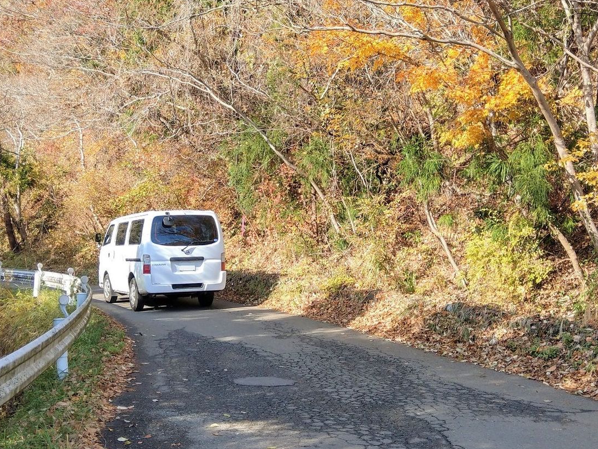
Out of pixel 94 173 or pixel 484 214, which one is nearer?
pixel 484 214

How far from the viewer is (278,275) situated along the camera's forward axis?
18627 millimetres

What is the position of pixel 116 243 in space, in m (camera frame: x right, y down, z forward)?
(-4.55, 0.46, 17.34)

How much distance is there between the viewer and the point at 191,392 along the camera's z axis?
7806mm

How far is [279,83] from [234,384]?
10483 mm

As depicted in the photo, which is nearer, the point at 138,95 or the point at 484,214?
the point at 484,214

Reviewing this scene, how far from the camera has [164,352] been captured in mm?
10383

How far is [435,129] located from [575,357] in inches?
242

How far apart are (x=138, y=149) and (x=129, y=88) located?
18.4 feet

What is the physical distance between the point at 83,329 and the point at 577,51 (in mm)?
8787

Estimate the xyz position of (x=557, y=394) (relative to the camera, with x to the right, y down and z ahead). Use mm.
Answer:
(2772, 1824, 7774)

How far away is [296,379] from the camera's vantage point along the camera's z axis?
27.4 feet

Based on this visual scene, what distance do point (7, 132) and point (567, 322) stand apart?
21984 millimetres

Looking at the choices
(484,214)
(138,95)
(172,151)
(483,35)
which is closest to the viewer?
(483,35)

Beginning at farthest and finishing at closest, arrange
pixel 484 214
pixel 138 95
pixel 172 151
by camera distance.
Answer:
1. pixel 172 151
2. pixel 138 95
3. pixel 484 214

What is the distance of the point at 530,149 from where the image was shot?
11.5m

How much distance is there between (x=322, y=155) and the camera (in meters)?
16.8

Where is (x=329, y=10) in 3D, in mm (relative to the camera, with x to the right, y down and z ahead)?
(559, -3944, 12906)

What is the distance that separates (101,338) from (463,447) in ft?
22.7

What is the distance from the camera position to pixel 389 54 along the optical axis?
1126cm

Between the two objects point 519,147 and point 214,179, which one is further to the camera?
point 214,179

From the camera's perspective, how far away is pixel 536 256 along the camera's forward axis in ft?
42.1

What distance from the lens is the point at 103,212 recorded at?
28733 mm
